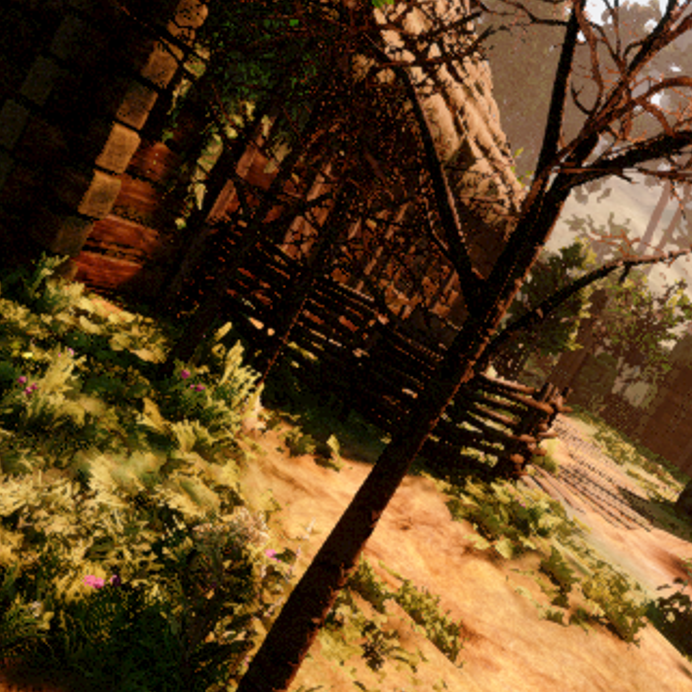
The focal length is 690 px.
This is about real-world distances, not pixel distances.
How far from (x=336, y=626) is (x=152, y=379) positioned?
7.57ft

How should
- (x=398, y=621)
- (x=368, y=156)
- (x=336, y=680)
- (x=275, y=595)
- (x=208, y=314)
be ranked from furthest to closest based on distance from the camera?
(x=208, y=314), (x=398, y=621), (x=336, y=680), (x=275, y=595), (x=368, y=156)

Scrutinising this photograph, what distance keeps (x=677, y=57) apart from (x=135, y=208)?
2976 inches

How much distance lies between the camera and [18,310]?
15.7 ft

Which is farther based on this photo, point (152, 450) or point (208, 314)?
point (208, 314)

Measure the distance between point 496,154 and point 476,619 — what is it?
32.5 ft

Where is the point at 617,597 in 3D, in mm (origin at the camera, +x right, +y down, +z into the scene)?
(2091, 1911, 5507)

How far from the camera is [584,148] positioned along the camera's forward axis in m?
1.78

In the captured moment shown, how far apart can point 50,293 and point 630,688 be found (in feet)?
15.5

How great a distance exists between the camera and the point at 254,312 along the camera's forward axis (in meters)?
6.72

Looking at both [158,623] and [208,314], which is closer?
[158,623]

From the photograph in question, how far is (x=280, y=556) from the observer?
2.65m

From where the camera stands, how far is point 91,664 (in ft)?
8.15

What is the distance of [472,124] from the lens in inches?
432

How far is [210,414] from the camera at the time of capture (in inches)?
177

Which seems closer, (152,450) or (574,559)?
(152,450)

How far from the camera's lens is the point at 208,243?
23.4 feet

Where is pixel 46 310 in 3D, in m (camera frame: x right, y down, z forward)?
(-2.13, -0.27, 4.95)

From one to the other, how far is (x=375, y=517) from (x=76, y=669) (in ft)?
4.44

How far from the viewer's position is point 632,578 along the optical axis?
7230mm

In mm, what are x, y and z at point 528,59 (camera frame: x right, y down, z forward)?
(15751, -24834, 57410)

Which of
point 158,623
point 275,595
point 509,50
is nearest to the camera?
point 275,595

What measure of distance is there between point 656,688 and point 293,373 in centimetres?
366
